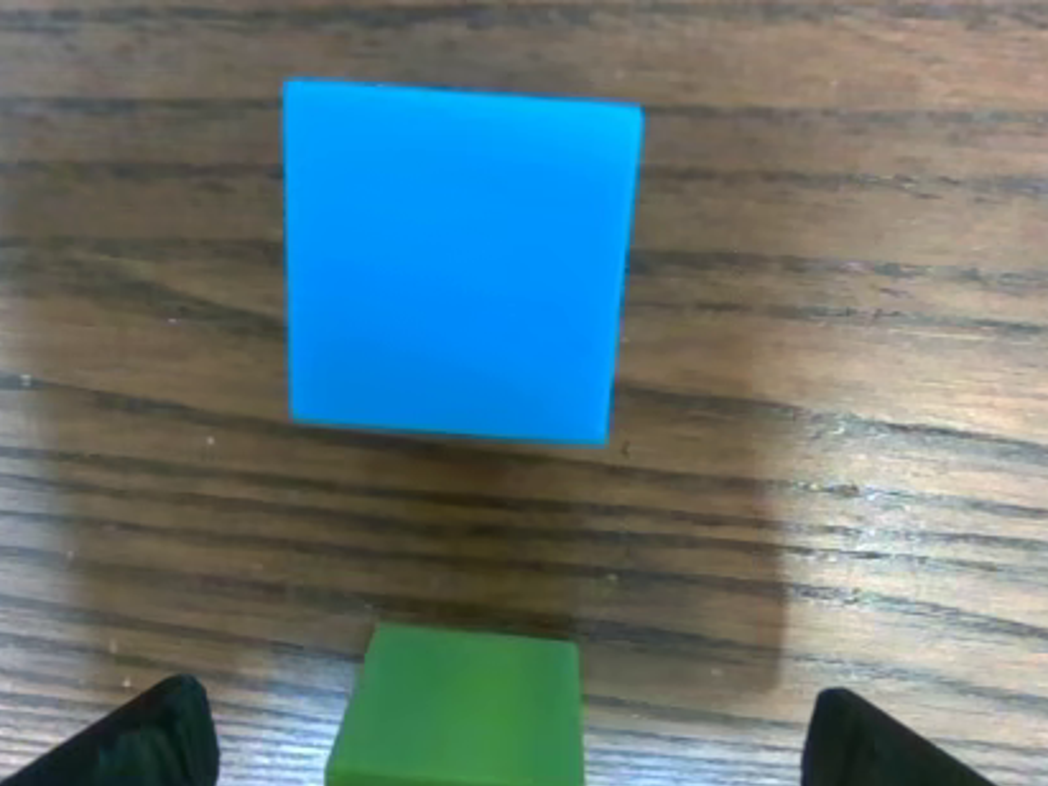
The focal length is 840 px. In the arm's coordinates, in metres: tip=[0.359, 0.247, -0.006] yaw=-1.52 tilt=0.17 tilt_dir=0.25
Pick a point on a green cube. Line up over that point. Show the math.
Green cube: at (452, 769)
Spot straight below the gripper: (506, 724)
Offset right in the image ≈ -0.005 m
Offset up in the image ≈ 0.006 m, ignoring height (the point only appears below the landing spot because of the viewpoint)
Image right, in the arm's axes = (cos(yaw), sin(yaw)) = (cos(-1.52), sin(-1.52)) = (0.051, -0.999)
Image up, in the arm's axes = (-sin(yaw), cos(yaw)) = (0.999, 0.051)
Move = offset right × image right + offset up × image up = -0.005 × (0.051, -0.999) + 0.006 × (0.999, 0.051) = (0.006, 0.005) m
New position = tip + move = (0.359, 0.247) + (0.006, 0.005) = (0.365, 0.252) m
Length of the move = √(0.006² + 0.005²) = 0.008 m
Already lined up (within 0.02 m)? 0.008 < 0.02, so yes
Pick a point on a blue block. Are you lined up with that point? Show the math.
Blue block: at (460, 190)
Spot straight below the gripper: (506, 724)
Offset right in the image ≈ -0.004 m
Offset up in the image ≈ 0.060 m
Image right, in the arm's axes = (cos(yaw), sin(yaw)) = (cos(-1.52), sin(-1.52)) = (0.051, -0.999)
Image up, in the arm's axes = (-sin(yaw), cos(yaw)) = (0.999, 0.051)
Move = offset right × image right + offset up × image up = -0.004 × (0.051, -0.999) + 0.060 × (0.999, 0.051) = (0.060, 0.007) m
New position = tip + move = (0.359, 0.247) + (0.060, 0.007) = (0.419, 0.254) m
Length of the move = √(0.060² + 0.007²) = 0.060 m
Lined up (within 0.02 m)? 0.060 ≥ 0.02, so no
